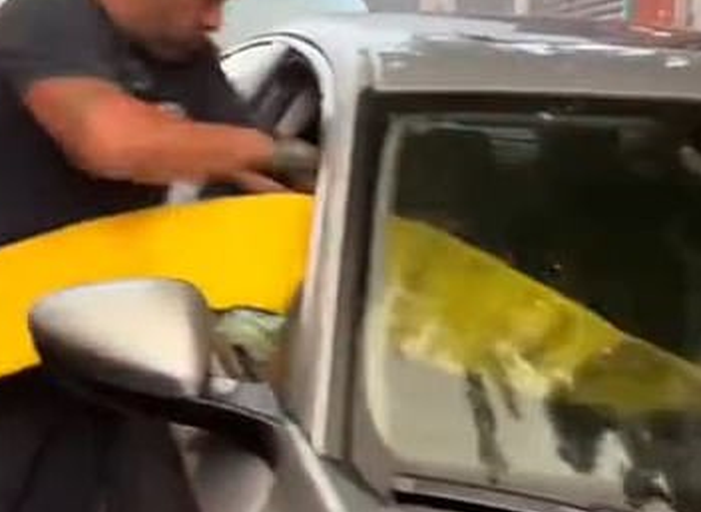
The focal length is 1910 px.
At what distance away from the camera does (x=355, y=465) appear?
1793mm

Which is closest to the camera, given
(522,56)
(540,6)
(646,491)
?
(646,491)

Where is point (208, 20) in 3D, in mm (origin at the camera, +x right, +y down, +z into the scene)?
(-174, -288, 2337)

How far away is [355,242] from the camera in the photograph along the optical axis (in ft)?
6.56

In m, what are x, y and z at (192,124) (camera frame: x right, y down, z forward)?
(-0.18, -0.15, 2.21)

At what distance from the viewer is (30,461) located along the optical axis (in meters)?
2.42

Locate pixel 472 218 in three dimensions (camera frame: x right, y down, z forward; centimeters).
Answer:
(14, -4, 214)

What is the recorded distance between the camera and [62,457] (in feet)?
8.00

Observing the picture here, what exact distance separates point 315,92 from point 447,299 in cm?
53

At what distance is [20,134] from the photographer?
2.39m

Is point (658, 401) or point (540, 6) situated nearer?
point (658, 401)

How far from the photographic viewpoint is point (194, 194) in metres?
2.41

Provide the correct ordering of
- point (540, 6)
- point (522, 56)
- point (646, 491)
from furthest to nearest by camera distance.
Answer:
point (540, 6) → point (522, 56) → point (646, 491)

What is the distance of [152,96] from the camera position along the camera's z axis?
7.84ft

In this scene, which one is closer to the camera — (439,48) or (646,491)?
(646,491)

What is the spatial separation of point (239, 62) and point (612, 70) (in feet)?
3.80

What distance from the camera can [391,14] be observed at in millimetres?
2733

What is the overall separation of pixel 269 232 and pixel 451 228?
0.23 metres

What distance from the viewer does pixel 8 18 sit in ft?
7.59

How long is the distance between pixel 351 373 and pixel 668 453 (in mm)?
321

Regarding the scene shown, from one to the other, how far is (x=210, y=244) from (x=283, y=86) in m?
0.53

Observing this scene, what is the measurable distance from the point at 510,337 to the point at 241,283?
1.17ft

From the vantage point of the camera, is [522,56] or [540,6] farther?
[540,6]
